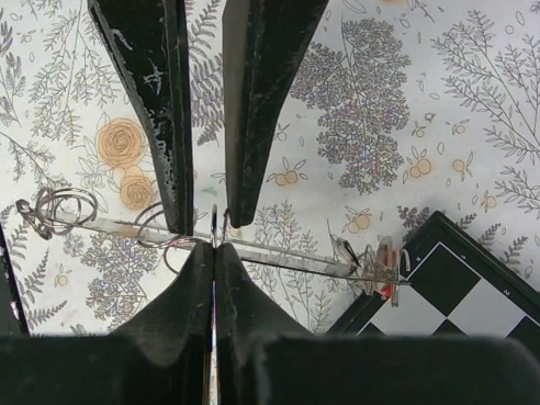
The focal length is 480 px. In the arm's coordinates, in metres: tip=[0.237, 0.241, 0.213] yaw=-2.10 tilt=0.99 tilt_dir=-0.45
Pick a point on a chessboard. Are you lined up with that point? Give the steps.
Chessboard: pixel (467, 297)
Going straight down, the gripper lands at: (251, 248)
Error right in the image ≈ 0.144 m
Error up in the image ≈ -0.034 m
Image right, in the arm's axes = (cos(yaw), sin(yaw)) = (cos(-2.10), sin(-2.10)) = (-0.505, -0.863)
Image up, in the arm's axes = (-sin(yaw), cos(yaw)) = (0.863, -0.505)
Move = error right × image right + error up × image up = 0.144 × (-0.505, -0.863) + (-0.034) × (0.863, -0.505) = (-0.102, -0.107) m
Goal = tip + move = (0.237, 0.241) + (-0.102, -0.107) = (0.135, 0.134) m
Distance to move = √((-0.102)² + (-0.107)²) = 0.148 m
Lined up (within 0.02 m)? 0.148 ≥ 0.02, so no
